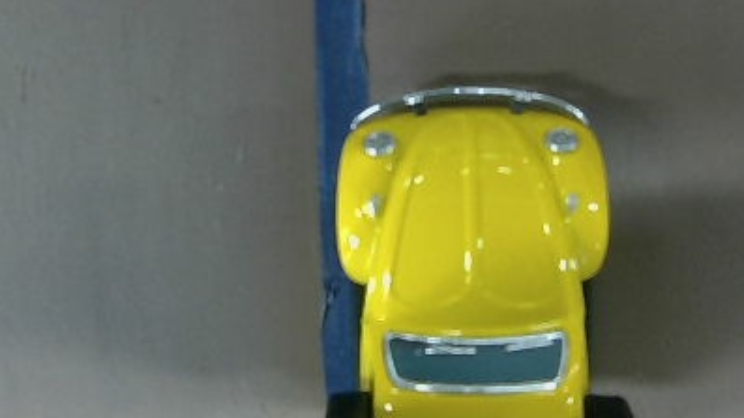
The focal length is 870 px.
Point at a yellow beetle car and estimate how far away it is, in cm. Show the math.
Location: (471, 190)
Endpoints: (362, 334), (585, 334)
Span in pixels = 585 - 362 = 223 px
Actual span: about 3.5 cm
Distance from the camera = focal length * actual span / span in pixels = 870 * 3.5 / 223 = 13.7 cm
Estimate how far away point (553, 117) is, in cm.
14.7
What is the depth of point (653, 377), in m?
0.176
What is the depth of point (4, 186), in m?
0.174
